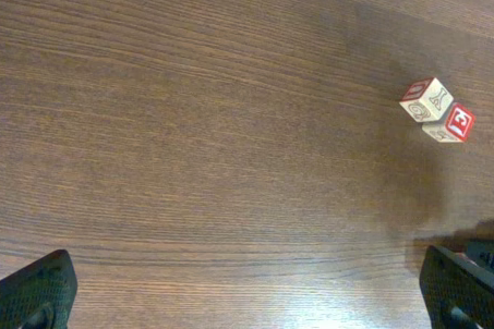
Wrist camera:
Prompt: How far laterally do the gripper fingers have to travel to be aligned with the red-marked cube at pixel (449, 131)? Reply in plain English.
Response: Something like 19.5 centimetres right.

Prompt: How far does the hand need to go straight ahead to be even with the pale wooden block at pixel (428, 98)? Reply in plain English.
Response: Around 25.0 centimetres forward.

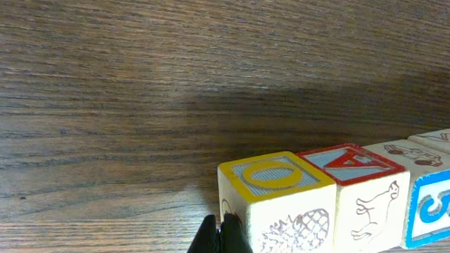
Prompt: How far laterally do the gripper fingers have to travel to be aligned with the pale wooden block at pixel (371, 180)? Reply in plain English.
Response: Something like 4.9 centimetres right.

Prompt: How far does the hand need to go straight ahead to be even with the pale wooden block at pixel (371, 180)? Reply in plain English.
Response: Around 0.6 centimetres forward.

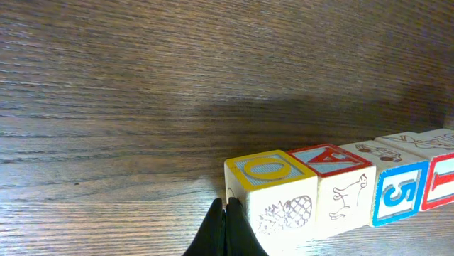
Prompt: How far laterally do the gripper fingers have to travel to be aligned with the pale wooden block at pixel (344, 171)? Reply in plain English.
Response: Something like 4.9 centimetres right.

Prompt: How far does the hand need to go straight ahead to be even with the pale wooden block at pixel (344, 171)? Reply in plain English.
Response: Around 0.7 centimetres forward.

